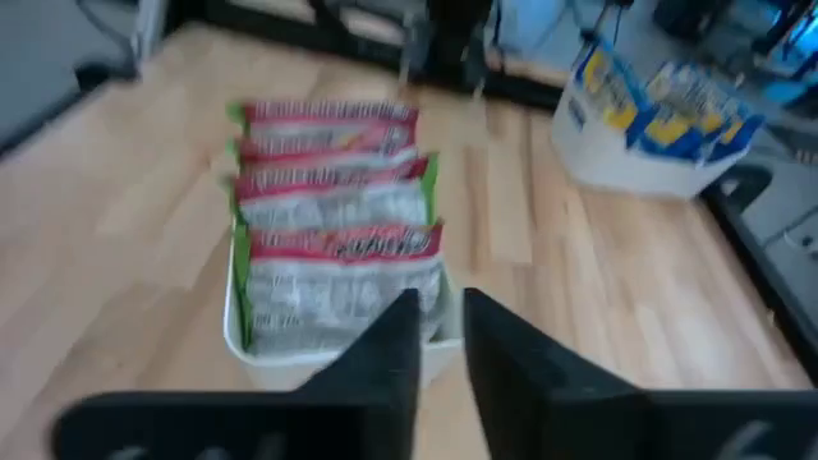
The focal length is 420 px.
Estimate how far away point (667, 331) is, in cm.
37.0
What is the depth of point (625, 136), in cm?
44.7
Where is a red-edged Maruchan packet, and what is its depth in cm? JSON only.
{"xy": [336, 132], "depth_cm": 29.4}
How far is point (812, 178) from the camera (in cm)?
261.9
